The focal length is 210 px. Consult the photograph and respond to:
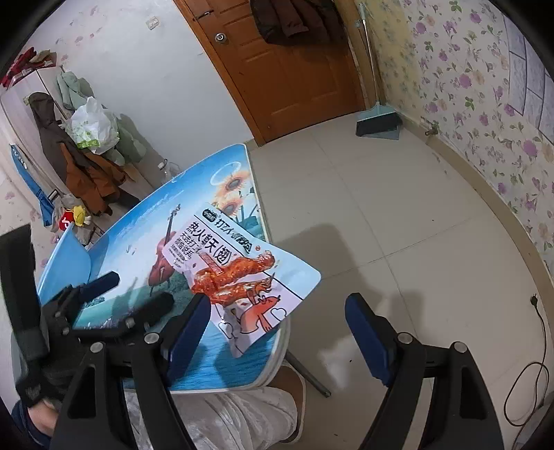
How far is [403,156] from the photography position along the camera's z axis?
0.93 metres

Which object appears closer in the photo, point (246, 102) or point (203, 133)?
point (246, 102)

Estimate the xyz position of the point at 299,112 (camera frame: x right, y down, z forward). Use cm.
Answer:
(15.9, -92.3, 137.0)

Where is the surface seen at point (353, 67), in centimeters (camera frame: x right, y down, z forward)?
(54.9, -122.9, 109.2)

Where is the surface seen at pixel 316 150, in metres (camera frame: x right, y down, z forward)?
(0.244, -0.541, 1.231)

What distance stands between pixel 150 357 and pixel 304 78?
1.61m

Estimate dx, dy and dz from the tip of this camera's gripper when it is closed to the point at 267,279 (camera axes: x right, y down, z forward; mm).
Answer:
(-8, -9, 9)

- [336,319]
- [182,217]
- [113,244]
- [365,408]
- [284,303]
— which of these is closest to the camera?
[284,303]

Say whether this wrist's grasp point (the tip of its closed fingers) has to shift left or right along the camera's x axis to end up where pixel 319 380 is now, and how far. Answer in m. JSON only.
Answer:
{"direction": "right", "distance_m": 0.127}

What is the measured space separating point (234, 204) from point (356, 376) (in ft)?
1.96

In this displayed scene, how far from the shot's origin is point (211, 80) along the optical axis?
3.609ft

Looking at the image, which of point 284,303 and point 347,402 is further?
point 347,402

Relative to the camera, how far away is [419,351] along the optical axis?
6.1cm

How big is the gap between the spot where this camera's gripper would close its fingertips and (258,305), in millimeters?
15

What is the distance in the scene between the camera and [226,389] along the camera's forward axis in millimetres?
105

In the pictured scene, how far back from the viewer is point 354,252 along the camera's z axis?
757 millimetres

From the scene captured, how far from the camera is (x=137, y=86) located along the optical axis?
3.169 ft

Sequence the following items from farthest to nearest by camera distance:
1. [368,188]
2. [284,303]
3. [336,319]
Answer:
[368,188] → [336,319] → [284,303]

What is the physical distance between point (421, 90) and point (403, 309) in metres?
1.07

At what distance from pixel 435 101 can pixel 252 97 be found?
3.810 ft

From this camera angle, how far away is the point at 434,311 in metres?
0.51

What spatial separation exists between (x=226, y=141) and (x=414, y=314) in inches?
63.29

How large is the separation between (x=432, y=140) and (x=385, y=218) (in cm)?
61.0

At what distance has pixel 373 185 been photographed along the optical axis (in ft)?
2.96

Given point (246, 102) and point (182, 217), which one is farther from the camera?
point (246, 102)

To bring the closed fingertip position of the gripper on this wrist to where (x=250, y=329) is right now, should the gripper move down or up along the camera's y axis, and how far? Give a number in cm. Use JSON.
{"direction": "down", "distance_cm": 2.1}

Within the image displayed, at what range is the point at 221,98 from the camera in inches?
48.05
